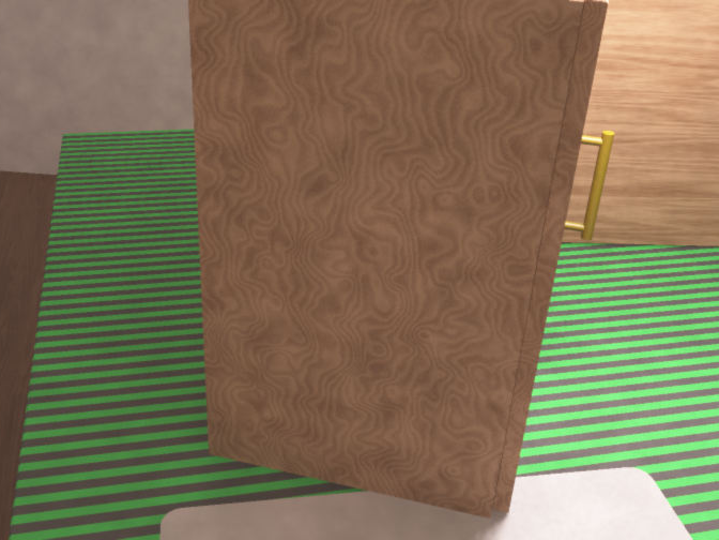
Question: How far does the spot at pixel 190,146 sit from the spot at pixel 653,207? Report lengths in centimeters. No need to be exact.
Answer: 73 cm

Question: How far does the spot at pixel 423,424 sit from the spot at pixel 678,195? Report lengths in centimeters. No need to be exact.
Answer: 62 cm

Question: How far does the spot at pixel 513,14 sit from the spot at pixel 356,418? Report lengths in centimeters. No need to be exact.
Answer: 35 cm

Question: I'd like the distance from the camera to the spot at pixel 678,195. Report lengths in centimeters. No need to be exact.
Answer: It's roughly 116 cm from the lens.

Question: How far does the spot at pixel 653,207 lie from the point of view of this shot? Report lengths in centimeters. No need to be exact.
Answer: 116 cm from the camera.

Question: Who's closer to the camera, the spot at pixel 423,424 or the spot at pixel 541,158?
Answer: Closer: the spot at pixel 541,158

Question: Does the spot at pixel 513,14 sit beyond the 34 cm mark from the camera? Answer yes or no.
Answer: yes

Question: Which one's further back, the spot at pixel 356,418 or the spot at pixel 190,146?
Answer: The spot at pixel 190,146 is farther.

